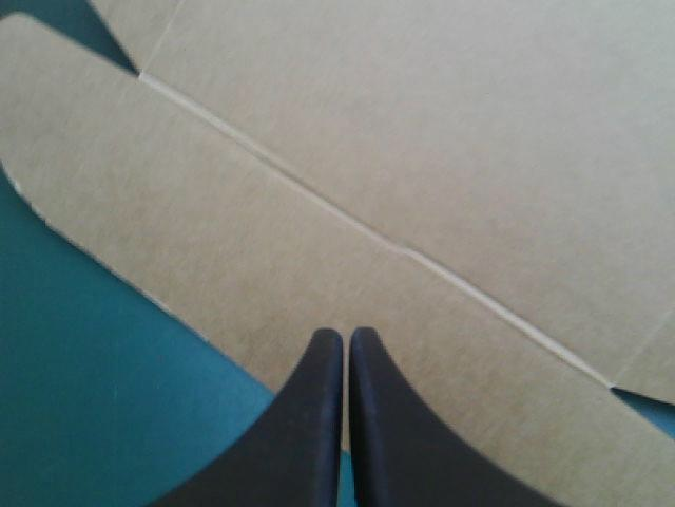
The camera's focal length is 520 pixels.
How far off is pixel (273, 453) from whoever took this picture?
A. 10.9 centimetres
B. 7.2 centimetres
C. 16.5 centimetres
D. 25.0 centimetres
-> B
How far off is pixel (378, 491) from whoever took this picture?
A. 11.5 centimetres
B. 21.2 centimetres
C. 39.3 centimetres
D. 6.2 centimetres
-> D
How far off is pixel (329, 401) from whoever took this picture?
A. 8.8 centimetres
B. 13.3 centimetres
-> A
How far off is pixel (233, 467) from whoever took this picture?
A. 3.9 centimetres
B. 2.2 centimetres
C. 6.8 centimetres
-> C
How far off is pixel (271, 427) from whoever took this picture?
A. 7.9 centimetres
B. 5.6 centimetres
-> A
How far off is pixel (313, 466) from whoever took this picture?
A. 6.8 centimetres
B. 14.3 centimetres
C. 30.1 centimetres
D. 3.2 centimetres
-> A
